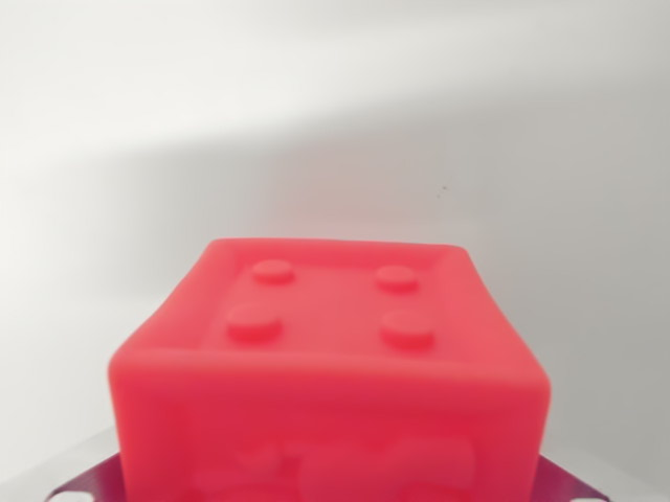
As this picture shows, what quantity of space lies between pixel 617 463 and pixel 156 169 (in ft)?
0.543

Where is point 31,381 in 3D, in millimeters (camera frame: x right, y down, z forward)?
(-94, 39, 161)

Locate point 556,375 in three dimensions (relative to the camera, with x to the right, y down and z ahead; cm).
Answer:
(6.4, 3.7, 16.0)

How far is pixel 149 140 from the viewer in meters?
0.141

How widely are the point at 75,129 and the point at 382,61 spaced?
0.268 ft

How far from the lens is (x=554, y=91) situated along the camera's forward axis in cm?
13.7

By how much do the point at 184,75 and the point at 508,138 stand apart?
85 millimetres

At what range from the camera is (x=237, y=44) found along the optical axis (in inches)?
5.26

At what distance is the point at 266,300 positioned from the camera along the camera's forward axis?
0.085m

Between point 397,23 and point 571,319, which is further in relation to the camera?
point 571,319

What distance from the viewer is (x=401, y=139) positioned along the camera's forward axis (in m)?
0.140

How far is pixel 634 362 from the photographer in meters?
0.159

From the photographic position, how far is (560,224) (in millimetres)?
147

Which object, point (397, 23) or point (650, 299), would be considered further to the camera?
point (650, 299)

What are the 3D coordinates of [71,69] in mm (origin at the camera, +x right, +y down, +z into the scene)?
(-69, -47, 135)

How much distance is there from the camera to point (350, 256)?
0.333 feet

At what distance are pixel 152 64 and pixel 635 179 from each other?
0.427 ft

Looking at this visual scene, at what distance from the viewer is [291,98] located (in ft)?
0.451

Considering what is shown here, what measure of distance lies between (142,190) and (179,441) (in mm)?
90

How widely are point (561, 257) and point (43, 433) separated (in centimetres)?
16.5
